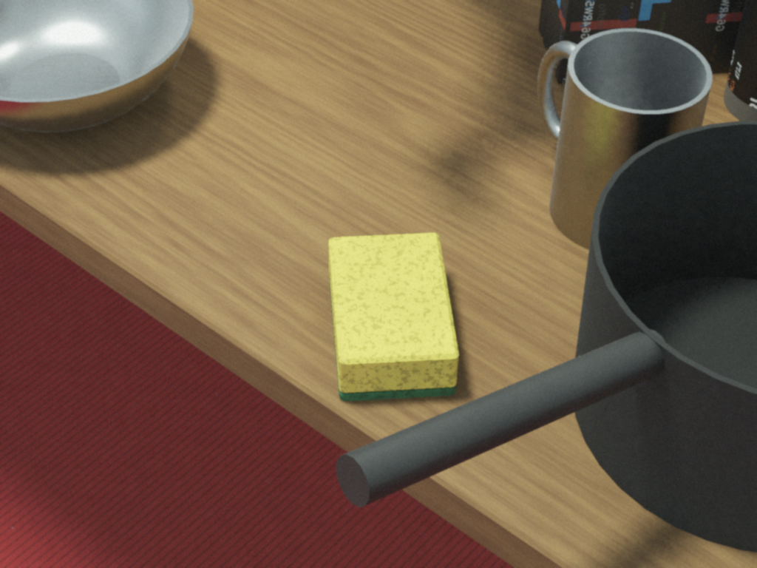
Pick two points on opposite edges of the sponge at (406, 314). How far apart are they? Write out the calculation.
True size ≈ 6.4 cm
Edge pixels: (332, 321), (451, 311)
Size in the image = sqrt((451 - 332)^2 + (321 - 311)^2) = 119 px
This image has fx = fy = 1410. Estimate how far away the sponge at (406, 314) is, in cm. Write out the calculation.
Distance = focal length * true size / size in the image = 1410 * 6.4 / 119 = 75.8 cm
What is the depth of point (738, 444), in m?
0.642
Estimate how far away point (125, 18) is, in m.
0.975
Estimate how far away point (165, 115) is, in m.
0.932
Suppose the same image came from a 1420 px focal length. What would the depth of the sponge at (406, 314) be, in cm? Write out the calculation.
Distance = focal length * true size / size in the image = 1420 * 6.4 / 119 = 76.4 cm
